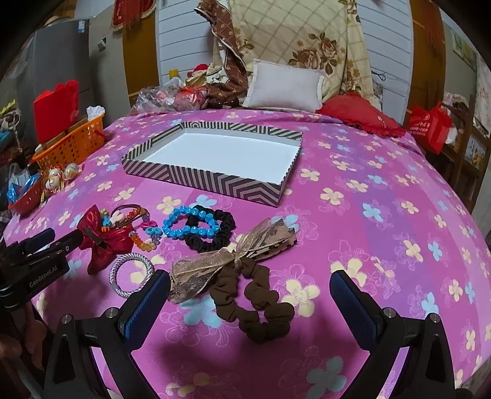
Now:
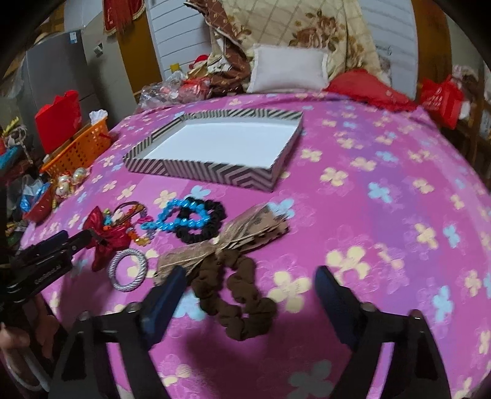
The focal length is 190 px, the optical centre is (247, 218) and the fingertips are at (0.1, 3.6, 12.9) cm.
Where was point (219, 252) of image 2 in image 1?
[237, 261]
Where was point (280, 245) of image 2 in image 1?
[288, 255]
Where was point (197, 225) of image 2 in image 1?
[207, 234]
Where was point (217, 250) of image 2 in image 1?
[236, 259]
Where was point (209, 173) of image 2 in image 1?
[217, 183]
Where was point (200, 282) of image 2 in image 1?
[218, 289]
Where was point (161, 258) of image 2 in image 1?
[173, 265]
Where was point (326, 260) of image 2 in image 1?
[330, 270]
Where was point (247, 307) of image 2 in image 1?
[267, 311]
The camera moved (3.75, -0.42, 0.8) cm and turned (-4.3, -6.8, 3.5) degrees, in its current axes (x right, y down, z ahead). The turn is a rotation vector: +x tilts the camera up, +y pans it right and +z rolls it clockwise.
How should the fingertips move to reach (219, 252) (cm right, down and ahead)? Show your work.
In image 1: (237, 261)
Lens distortion: small
Corrected for the turn = (237, 261) rotated by (4.3, 6.8, -3.5) degrees = (262, 246)
Parallax in x = 262 - 219 = 43 px
Pixels from centre = 262 - 247 = 15 px
Depth = (focal length * move right - pixels from centre * move ahead) / parallax = (190 * 3.75 - 15 * 0.8) / 43 = (712.5 - 12) / 43 = 700.5 / 43 = 16.3 cm
Right of the camera = (x - centre x) * depth / focal length = (219 - 247) * 16.3 / 190 = -2.4 cm
Down from the camera = (y - centre y) * depth / focal length = (252 - 218) * 16.3 / 190 = 2.9 cm
From the fingertips = (right, down, depth) - fingertips = (-2.4, 2.9, 16.3) - (0.1, 3.6, 12.9) = (-2.5, -0.7, 3.4) cm
Between the fingers? no
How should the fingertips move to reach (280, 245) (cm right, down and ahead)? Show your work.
In image 1: (288, 255)
Lens distortion: small
Corrected for the turn = (288, 255) rotated by (4.3, 6.8, -3.5) degrees = (314, 238)
Parallax in x = 314 - 280 = 34 px
Pixels from centre = 314 - 247 = 67 px
Depth = (focal length * move right - pixels from centre * move ahead) / parallax = (190 * 3.75 - 67 * 0.8) / 34 = (712.5 - 53.6) / 34 = 658.9 / 34 = 19.4 cm
Right of the camera = (x - centre x) * depth / focal length = (280 - 247) * 19.4 / 190 = 3.4 cm
Down from the camera = (y - centre y) * depth / focal length = (245 - 218) * 19.4 / 190 = 2.8 cm
From the fingertips = (right, down, depth) - fingertips = (3.4, 2.8, 19.4) - (0.1, 3.6, 12.9) = (3.3, -0.8, 6.5) cm
Between the fingers? no
